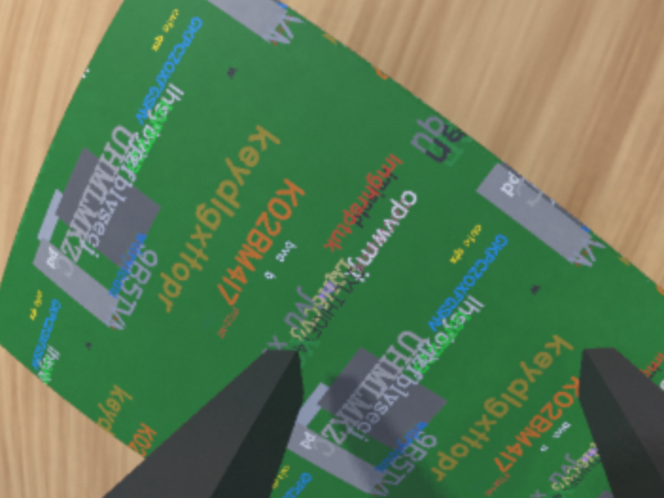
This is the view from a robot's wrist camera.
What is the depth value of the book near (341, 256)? The book near (341, 256) has a depth from the camera of 5.3 in.
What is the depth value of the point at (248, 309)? The point at (248, 309) has a depth from the camera of 5.7 in.
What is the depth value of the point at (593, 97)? The point at (593, 97) has a depth from the camera of 5.0 in.
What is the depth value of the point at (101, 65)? The point at (101, 65) has a depth from the camera of 5.2 in.
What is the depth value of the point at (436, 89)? The point at (436, 89) has a depth from the camera of 5.2 in.
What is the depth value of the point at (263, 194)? The point at (263, 194) has a depth from the camera of 5.3 in.
